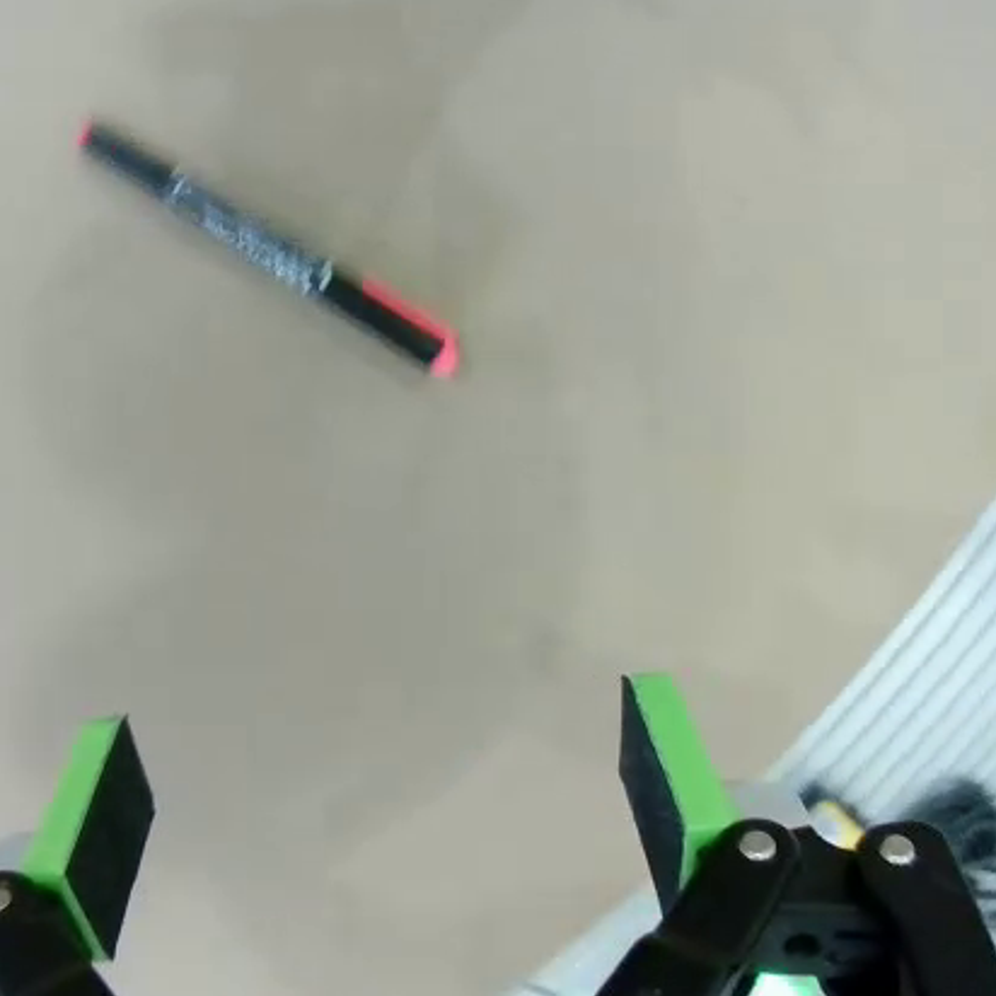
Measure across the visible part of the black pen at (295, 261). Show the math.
Actual size ≈ 13.6 cm
Endpoints: (82, 132), (456, 359)
Apparent size = sqrt((456 - 82)^2 + (359 - 132)^2) = 437 px
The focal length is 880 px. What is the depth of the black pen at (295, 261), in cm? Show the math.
Distance = focal length * actual size / apparent size = 880 * 13.6 / 437 = 27.4 cm
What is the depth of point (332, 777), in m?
0.339
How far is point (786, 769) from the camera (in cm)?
53.9
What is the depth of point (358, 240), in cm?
26.5
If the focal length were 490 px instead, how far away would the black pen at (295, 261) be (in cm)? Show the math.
Distance = focal length * actual size / apparent size = 490 * 13.6 / 437 = 15.2 cm
